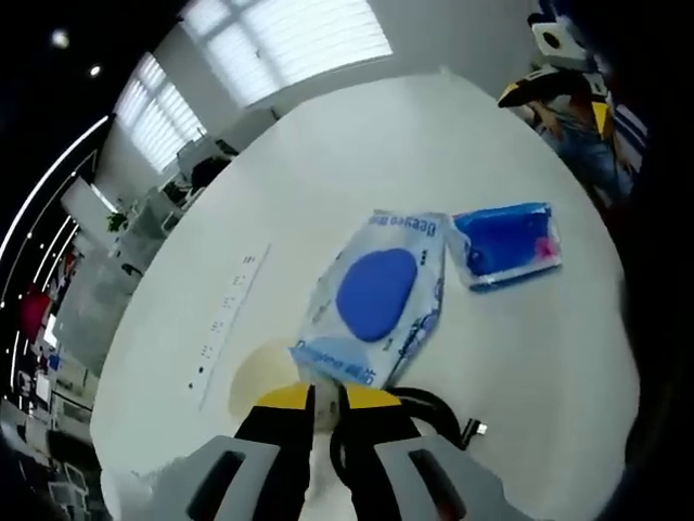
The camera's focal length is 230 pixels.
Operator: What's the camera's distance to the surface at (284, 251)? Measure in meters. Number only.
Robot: 0.384
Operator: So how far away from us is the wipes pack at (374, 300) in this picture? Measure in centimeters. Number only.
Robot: 24.4
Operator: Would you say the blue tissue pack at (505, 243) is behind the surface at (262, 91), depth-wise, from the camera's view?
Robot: No
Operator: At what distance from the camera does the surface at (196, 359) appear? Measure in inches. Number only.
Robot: 12.8
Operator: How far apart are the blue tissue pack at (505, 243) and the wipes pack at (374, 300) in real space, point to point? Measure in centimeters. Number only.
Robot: 16.4
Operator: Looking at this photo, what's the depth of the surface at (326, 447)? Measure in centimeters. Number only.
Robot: 18.1
